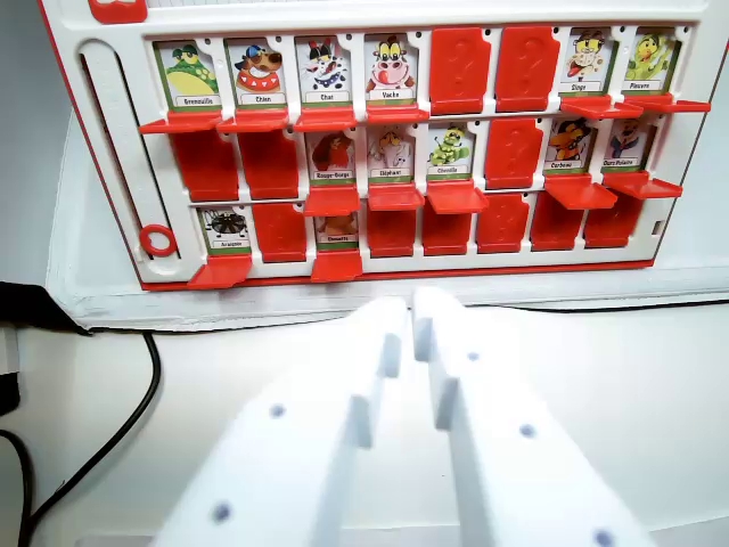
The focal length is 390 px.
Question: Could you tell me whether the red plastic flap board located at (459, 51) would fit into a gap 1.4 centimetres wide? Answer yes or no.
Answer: no

